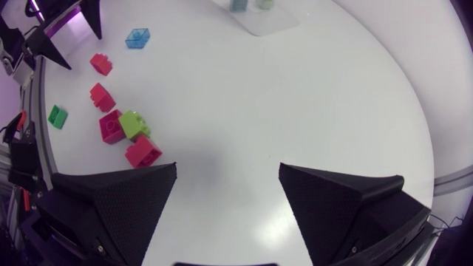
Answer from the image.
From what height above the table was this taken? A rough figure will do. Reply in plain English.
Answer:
The camera is at 19 centimetres.
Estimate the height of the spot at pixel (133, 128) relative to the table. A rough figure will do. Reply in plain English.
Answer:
It's 3 centimetres up.
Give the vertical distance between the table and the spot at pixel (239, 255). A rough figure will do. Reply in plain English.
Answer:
It's 0 centimetres up.
